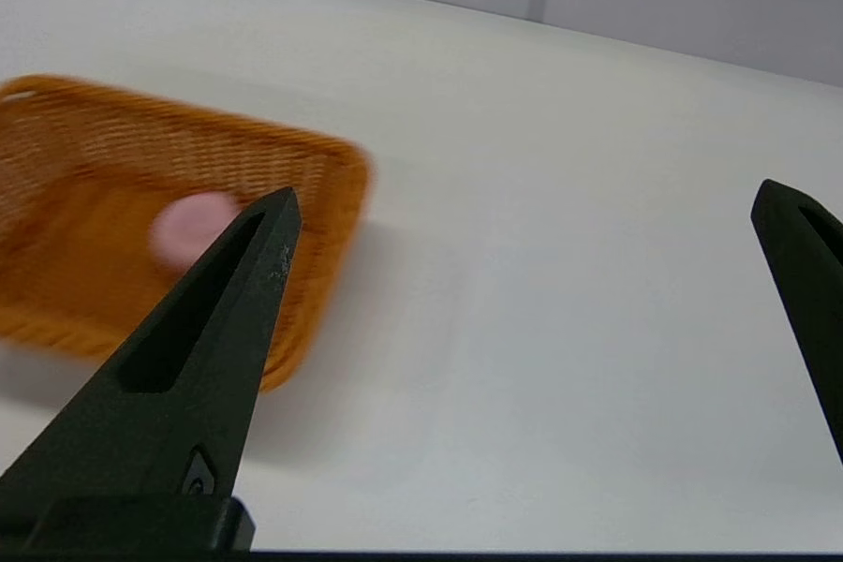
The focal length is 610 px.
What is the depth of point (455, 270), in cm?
45.7
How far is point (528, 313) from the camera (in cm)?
44.1
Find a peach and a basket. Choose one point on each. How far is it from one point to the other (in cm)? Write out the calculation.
Peach: at (188, 227), depth ≈ 41.2 cm
Basket: at (9, 168), depth ≈ 43.3 cm
Gap in the image plane ≈ 14.6 cm
Depth gap = 43.3 - 41.2 = 2.1 cm
Straight-line distance = √(gap in the image plane² + depth gap²) = √(14.6² + 2.1²) = 14.8 cm
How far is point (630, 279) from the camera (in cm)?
46.6
